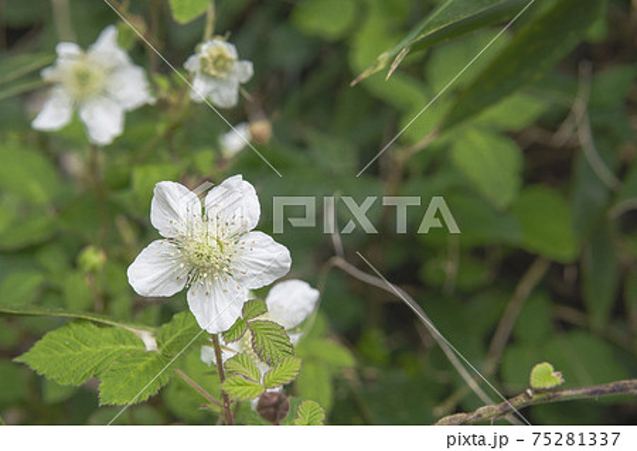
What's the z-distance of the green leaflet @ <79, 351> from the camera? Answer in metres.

0.268

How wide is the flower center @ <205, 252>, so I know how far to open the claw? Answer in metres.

0.017

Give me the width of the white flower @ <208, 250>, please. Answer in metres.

0.038

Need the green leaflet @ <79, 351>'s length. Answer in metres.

0.033

